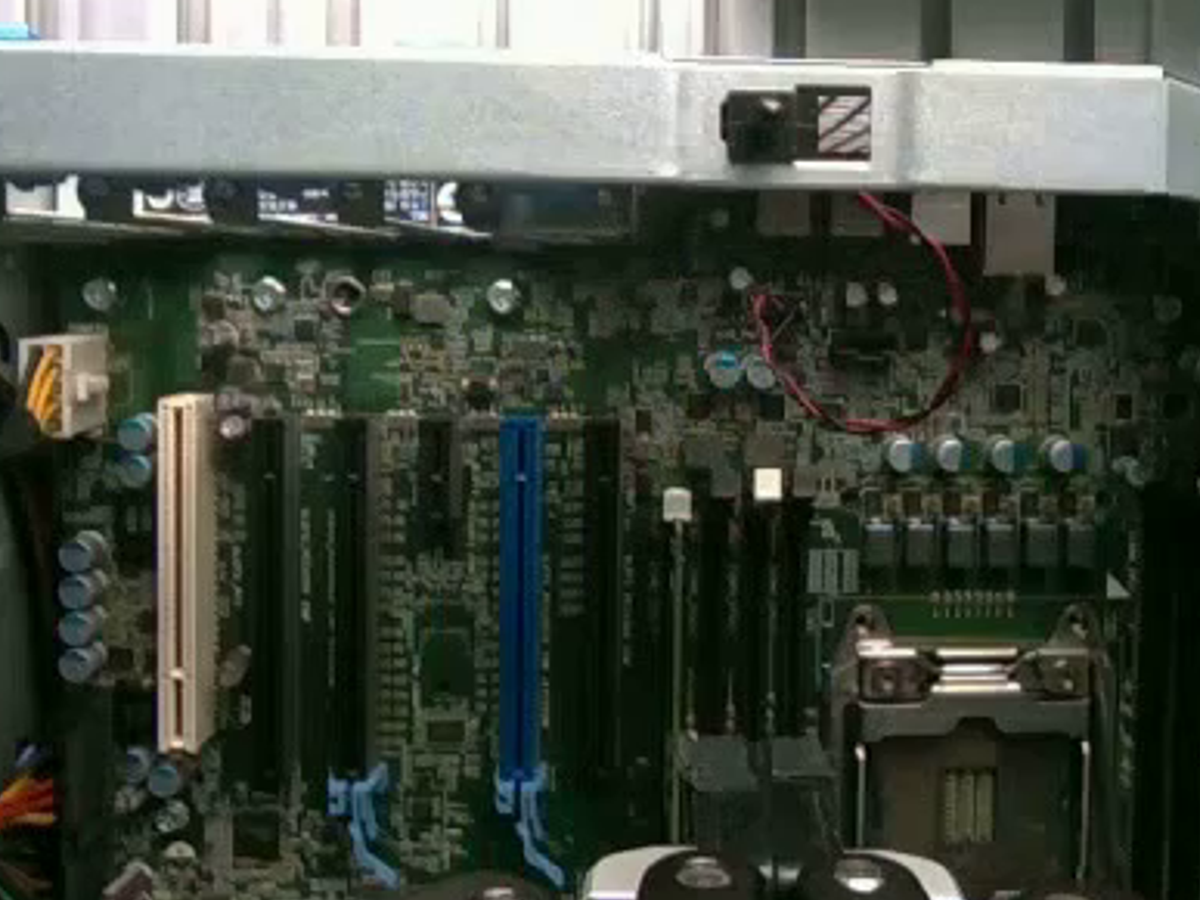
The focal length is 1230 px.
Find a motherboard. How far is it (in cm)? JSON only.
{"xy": [482, 557], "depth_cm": 31.2}
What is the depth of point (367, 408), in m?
0.310
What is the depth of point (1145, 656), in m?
0.320
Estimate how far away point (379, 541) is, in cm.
31.1
